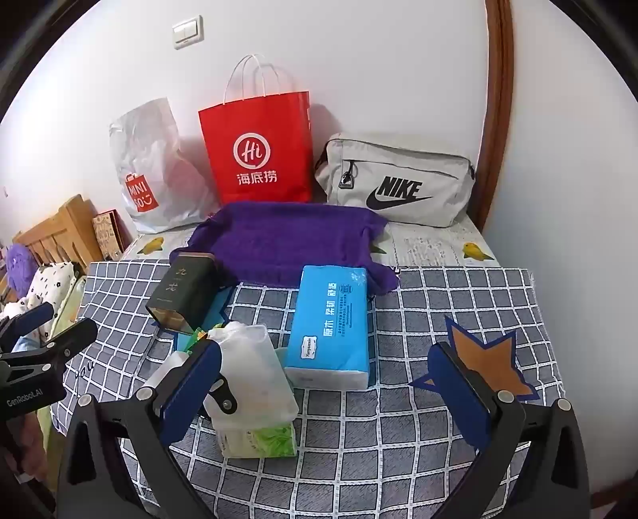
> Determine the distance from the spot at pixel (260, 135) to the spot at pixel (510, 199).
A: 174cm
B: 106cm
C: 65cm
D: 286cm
C
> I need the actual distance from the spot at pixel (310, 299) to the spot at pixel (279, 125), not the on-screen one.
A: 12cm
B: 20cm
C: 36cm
C
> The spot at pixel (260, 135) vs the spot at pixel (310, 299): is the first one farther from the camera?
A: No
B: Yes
B
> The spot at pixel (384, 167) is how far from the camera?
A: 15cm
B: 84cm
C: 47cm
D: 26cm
C
